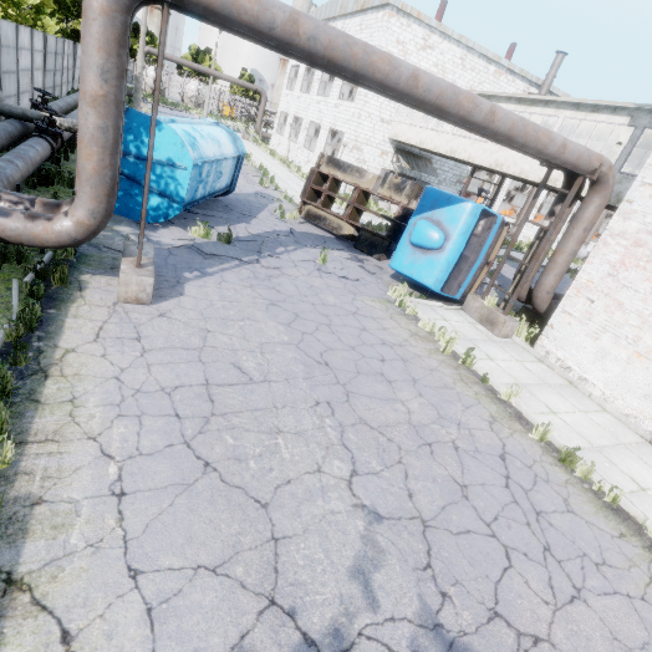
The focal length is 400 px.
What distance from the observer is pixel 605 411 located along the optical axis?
9.59 m

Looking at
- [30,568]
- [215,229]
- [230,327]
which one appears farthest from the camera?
[215,229]

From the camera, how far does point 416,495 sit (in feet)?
17.7

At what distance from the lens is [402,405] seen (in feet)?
23.6

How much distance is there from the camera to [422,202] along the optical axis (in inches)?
479

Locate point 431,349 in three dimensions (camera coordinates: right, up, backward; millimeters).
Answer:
(2562, -551, -9700)

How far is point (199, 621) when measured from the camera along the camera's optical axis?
3.42 meters

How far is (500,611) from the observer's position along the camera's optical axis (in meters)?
4.32

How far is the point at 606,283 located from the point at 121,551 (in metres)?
11.4

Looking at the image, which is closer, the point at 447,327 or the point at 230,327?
the point at 230,327

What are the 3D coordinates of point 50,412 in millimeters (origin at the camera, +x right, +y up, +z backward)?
(-3293, -1028, -4800)

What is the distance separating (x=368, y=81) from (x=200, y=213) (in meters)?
8.19

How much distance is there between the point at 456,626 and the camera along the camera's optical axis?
4.03 meters

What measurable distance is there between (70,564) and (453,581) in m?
3.83

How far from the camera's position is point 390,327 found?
1008 cm

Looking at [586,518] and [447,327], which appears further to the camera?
[447,327]

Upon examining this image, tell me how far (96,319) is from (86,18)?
4.33m

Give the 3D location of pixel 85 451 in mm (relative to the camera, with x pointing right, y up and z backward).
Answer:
(-2688, -1391, -4490)

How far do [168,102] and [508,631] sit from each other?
2533 inches

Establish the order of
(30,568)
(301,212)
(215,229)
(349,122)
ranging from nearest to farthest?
1. (30,568)
2. (215,229)
3. (301,212)
4. (349,122)

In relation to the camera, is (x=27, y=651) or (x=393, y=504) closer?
(x=27, y=651)

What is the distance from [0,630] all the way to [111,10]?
6.96 metres

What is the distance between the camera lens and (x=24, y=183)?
1120 centimetres
